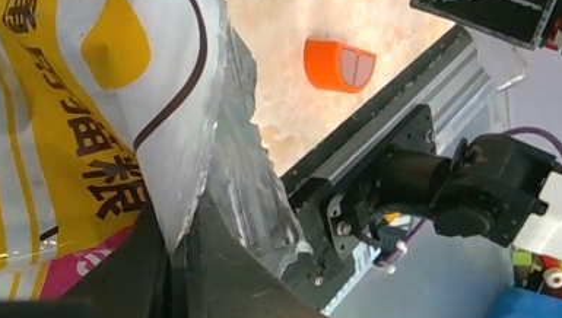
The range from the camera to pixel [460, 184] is 22.1 inches.
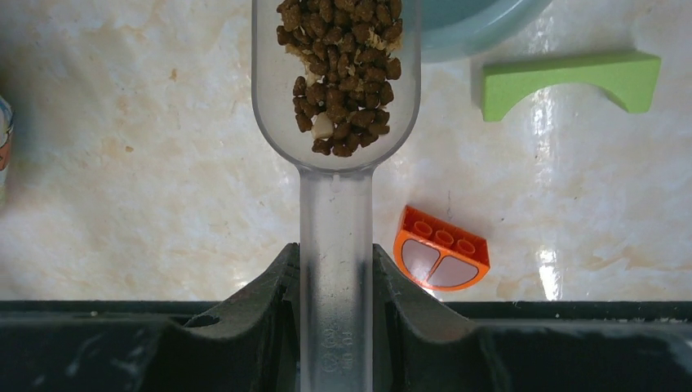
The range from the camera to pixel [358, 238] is 4.5 inches.
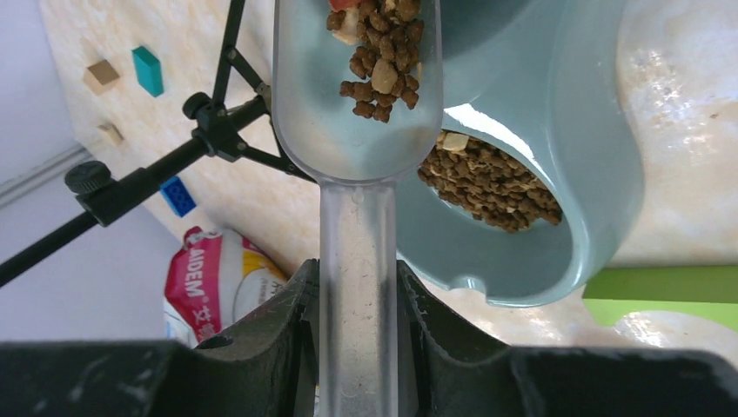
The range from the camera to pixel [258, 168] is 16.3 inches.
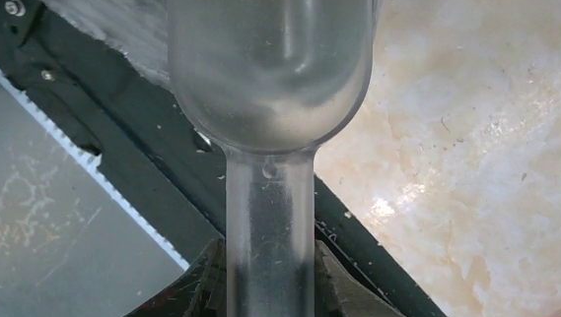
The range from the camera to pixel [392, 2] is 10.3 inches.
